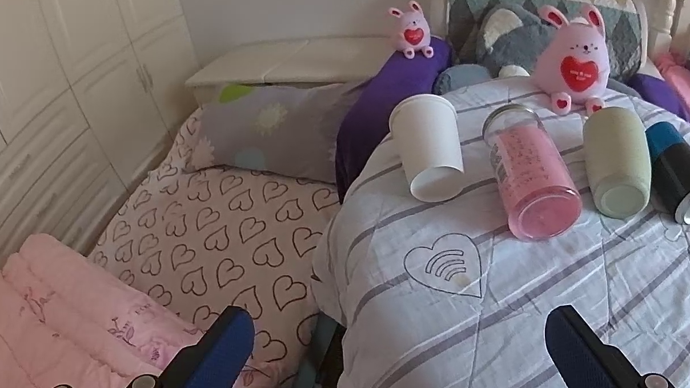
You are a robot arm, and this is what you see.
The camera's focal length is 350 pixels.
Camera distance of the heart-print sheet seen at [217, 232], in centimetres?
92.4 centimetres.
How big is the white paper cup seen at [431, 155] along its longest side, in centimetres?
11.1 centimetres.
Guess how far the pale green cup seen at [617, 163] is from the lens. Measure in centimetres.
29.0 centimetres.
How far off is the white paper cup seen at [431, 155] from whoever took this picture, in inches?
12.3 inches.
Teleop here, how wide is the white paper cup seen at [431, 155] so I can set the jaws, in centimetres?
6.1 centimetres.
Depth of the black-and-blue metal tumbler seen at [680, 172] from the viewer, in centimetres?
28.5 centimetres.
